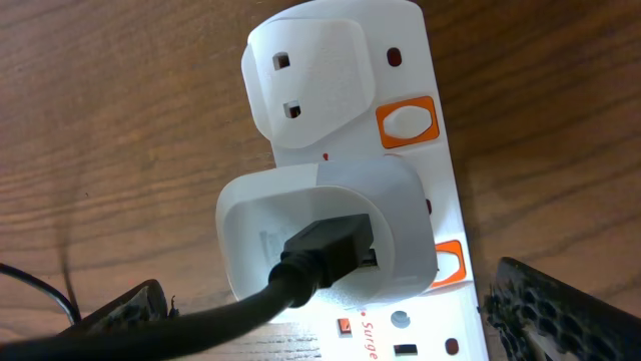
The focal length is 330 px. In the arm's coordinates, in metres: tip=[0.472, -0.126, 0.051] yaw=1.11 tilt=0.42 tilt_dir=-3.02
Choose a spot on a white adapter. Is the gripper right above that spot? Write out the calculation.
White adapter: at (272, 201)
Going straight down, the gripper lands at: (318, 295)
Offset right in the image ≈ -0.013 m
Offset up in the image ≈ 0.029 m
Image right, in the arm's axes = (cos(yaw), sin(yaw)) = (cos(1.11), sin(1.11)) = (0.445, 0.896)
Image up, in the arm's axes = (-sin(yaw), cos(yaw)) = (-0.896, 0.445)
Move = offset right * image right + offset up * image up = -0.013 * (0.445, 0.896) + 0.029 * (-0.896, 0.445) = (-0.032, 0.001) m
Goal = tip + move = (0.472, -0.126) + (-0.032, 0.001) = (0.440, -0.125) m
Distance to move = sqrt((-0.032)^2 + 0.001^2) = 0.032 m
Lined up (within 0.02 m)? 0.032 >= 0.02, so no
